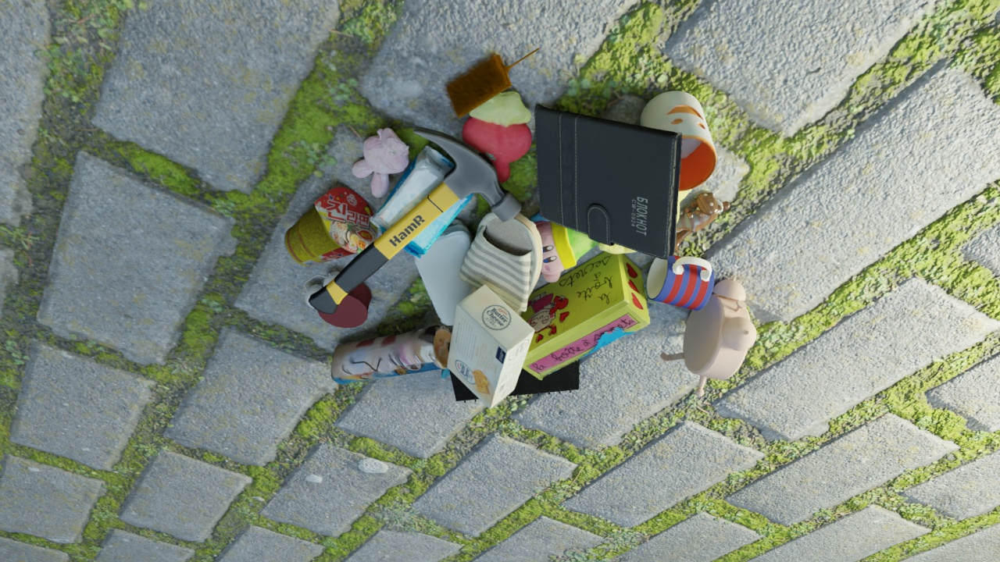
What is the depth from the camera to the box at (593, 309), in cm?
112.2
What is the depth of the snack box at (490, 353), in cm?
108.1
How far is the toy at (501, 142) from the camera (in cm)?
93.8
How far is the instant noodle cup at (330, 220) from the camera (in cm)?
104.7
